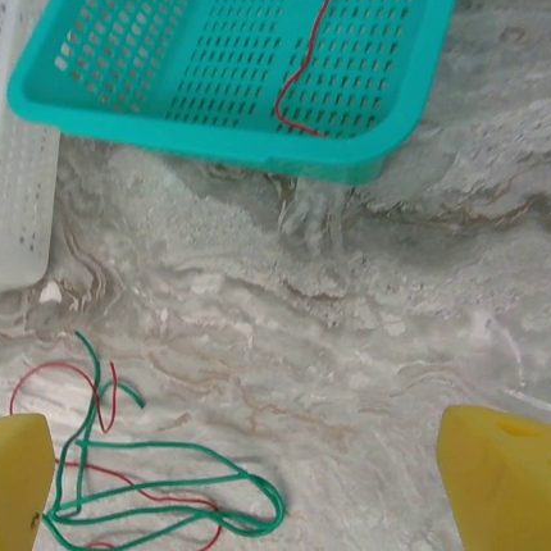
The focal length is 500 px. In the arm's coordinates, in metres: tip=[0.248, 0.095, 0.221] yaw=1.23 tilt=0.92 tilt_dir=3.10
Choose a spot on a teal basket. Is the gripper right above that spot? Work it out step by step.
Teal basket: at (167, 44)
Spot straight below the gripper: (384, 454)
Offset right in the picture ≈ -0.130 m
Offset up in the picture ≈ 0.317 m
Picture right, in the arm's axes = (cos(yaw), sin(yaw)) = (cos(1.23), sin(1.23)) = (0.334, 0.942)
Picture up, in the arm's axes = (-sin(yaw), cos(yaw)) = (-0.942, 0.334)
Move = offset right · picture right + offset up · picture up = -0.130 · (0.334, 0.942) + 0.317 · (-0.942, 0.334) = (-0.342, -0.017) m
Target = tip + move = (0.248, 0.095) + (-0.342, -0.017) = (-0.094, 0.078) m
Distance to move = √((-0.342)² + (-0.017)²) = 0.342 m
Lined up (within 0.02 m)? 0.342 ≥ 0.02, so no
